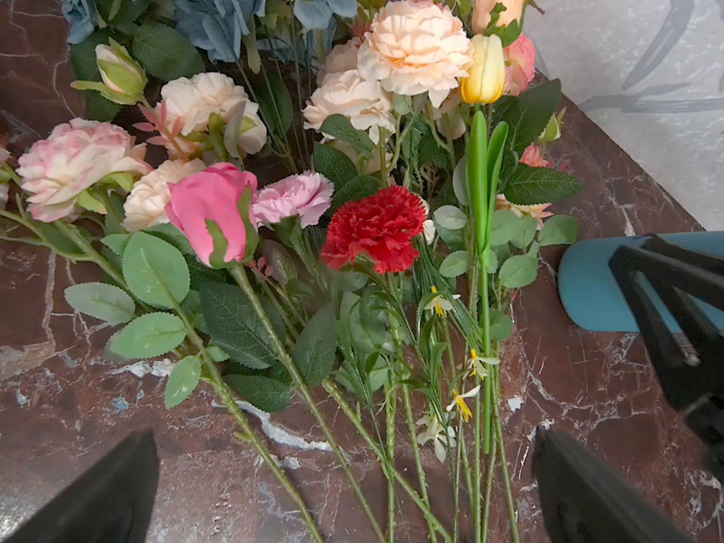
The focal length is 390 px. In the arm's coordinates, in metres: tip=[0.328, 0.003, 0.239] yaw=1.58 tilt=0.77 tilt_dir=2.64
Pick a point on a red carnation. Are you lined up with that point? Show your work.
Red carnation: at (376, 224)
Where the gripper would land if lowered straight down: (224, 359)
Offset right in the picture ≈ 0.077 m
Offset up in the picture ≈ 0.081 m
Picture right, in the arm's axes = (cos(yaw), sin(yaw)) = (cos(1.58), sin(1.58)) = (-0.009, 1.000)
Picture up, in the arm's axes = (-sin(yaw), cos(yaw)) = (-1.000, -0.009)
Move = offset right × picture right + offset up × picture up = 0.077 × (-0.009, 1.000) + 0.081 × (-1.000, -0.009) = (-0.082, 0.076) m
Target = tip + move = (0.328, 0.003) + (-0.082, 0.076) = (0.246, 0.079) m
Length of the move = √((-0.082)² + 0.076²) = 0.112 m
Lined up (within 0.02 m)? 0.112 ≥ 0.02, so no
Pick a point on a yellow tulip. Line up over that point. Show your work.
Yellow tulip: at (484, 82)
Where the gripper would land if lowered straight down: (224, 359)
Offset right in the picture ≈ 0.152 m
Offset up in the picture ≈ 0.178 m
Picture right, in the arm's axes = (cos(yaw), sin(yaw)) = (cos(1.58), sin(1.58)) = (-0.009, 1.000)
Picture up, in the arm's axes = (-sin(yaw), cos(yaw)) = (-1.000, -0.009)
Move = offset right × picture right + offset up × picture up = 0.152 × (-0.009, 1.000) + 0.178 × (-1.000, -0.009) = (-0.179, 0.150) m
Target = tip + move = (0.328, 0.003) + (-0.179, 0.150) = (0.149, 0.153) m
Length of the move = √((-0.179)² + 0.150²) = 0.234 m
Already lined up (within 0.02 m)? 0.234 ≥ 0.02, so no
